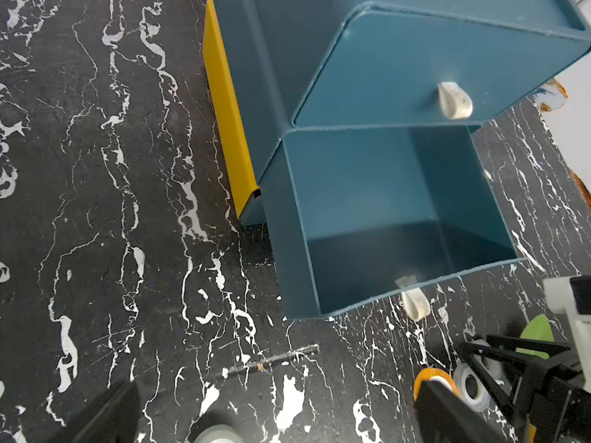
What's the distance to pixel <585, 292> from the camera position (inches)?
Its depth is about 11.1 in.
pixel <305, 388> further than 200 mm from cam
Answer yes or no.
Yes
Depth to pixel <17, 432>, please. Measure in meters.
About 0.193 m from the camera.
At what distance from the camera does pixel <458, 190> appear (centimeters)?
Around 28.1 cm.
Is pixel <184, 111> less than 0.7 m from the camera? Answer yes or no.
Yes
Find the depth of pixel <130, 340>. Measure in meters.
I'd estimate 0.237 m.
